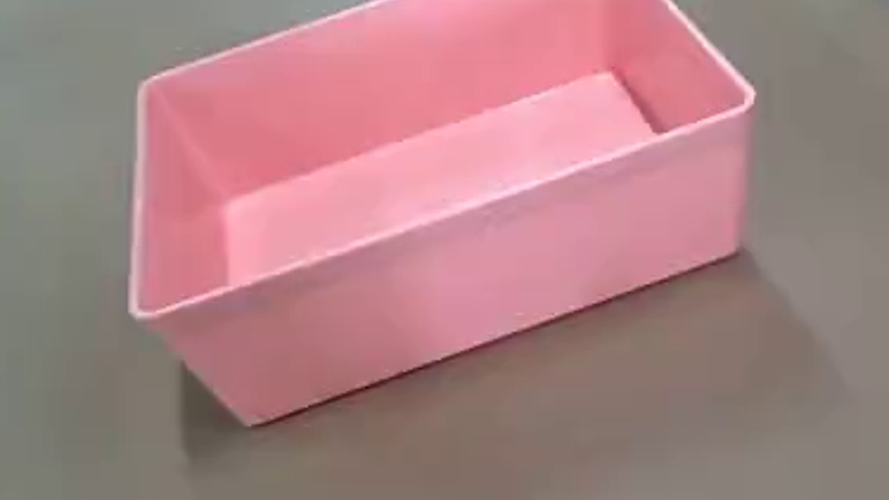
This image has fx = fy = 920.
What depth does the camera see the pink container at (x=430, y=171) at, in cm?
63.3 centimetres

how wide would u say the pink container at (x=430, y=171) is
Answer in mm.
319 millimetres

